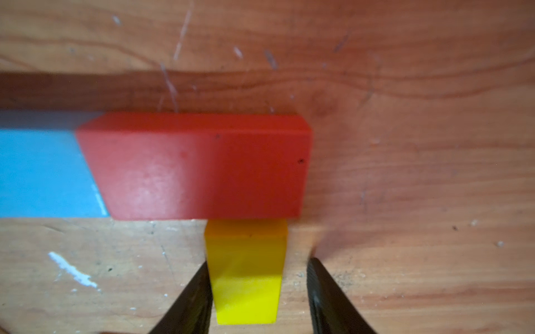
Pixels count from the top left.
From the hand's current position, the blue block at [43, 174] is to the left.
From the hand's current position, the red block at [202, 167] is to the left.
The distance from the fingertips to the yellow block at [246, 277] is 0.8 inches.
